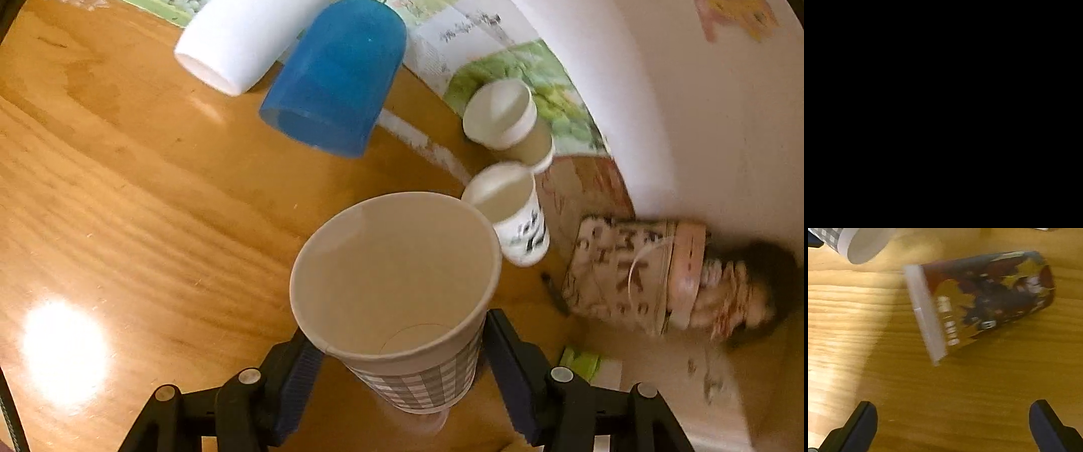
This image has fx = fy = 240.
What's the z-distance of point (926, 319) from the camera? Reply in plain English.
The depth is 0.156 m.
Ranking the dark printed cup near (982, 302) and the wooden table near (990, 376) by distance from the camera, which comes out farther? Reply in plain English.
I think the wooden table.
I need to know which of point (1032, 361) and point (837, 309) is farther from the camera. Reply in plain English.
That would be point (837, 309).
What's the camera's distance to point (917, 285)? Reply in plain English.
It's roughly 0.158 m from the lens.
Which one's nearer, point (856, 267) or point (1015, 393)? Reply in plain English.
Point (1015, 393) is closer to the camera.
Please tell me the depth of point (828, 348) as seen from the camera. Reply in plain English.
Roughly 0.263 m from the viewpoint.
